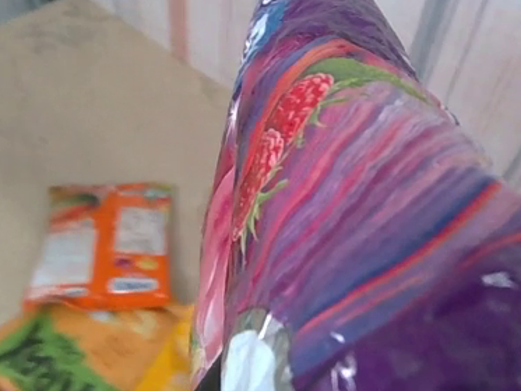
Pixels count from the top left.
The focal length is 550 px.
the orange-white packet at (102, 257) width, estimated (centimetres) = 12.0
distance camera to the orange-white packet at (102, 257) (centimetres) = 54.3
